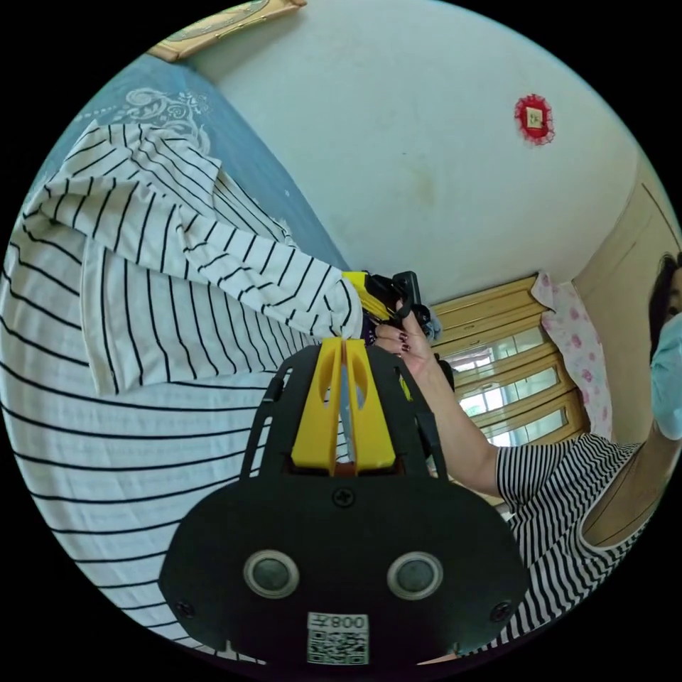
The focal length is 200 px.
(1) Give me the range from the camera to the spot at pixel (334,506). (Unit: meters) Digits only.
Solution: 0.045
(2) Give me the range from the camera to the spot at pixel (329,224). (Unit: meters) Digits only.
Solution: 1.043
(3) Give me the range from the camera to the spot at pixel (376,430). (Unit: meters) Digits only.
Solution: 0.072
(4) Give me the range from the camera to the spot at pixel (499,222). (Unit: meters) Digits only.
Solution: 1.042
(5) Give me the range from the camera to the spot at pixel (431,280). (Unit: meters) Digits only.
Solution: 1.749
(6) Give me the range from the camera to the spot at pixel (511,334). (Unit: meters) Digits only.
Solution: 1.715
